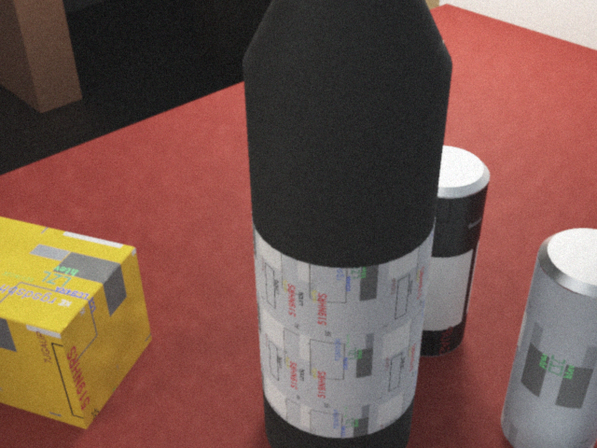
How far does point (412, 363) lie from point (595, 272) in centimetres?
10.1

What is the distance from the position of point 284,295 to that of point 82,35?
2489 mm

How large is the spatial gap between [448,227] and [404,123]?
14.9 centimetres

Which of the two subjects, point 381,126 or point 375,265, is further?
point 375,265

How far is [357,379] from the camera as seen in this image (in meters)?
0.364

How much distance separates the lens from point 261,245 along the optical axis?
1.127 feet

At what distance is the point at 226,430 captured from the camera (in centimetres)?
44.4

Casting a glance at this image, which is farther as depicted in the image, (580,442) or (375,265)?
(580,442)

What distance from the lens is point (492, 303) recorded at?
1.742ft

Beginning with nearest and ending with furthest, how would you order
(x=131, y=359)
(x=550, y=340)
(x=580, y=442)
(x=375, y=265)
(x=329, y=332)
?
1. (x=375, y=265)
2. (x=329, y=332)
3. (x=550, y=340)
4. (x=580, y=442)
5. (x=131, y=359)

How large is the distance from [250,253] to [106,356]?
163mm

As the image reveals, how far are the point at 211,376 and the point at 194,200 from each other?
0.206 metres

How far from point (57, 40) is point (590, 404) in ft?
6.467

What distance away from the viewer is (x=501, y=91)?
80.7 centimetres

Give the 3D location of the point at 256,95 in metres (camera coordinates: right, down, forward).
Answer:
(-0.017, -0.051, 0.296)

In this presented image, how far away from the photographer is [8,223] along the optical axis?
0.480 metres

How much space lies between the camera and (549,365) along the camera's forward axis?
376 millimetres

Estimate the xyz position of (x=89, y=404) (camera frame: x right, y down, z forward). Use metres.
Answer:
(-0.125, 0.108, 0.442)

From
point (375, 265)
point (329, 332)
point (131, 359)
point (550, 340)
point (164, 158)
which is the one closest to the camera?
point (375, 265)

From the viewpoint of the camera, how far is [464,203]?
41.4cm

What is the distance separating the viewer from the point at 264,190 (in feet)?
1.052

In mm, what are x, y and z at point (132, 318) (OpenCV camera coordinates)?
(-106, 61, 474)

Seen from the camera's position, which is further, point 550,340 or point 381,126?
point 550,340
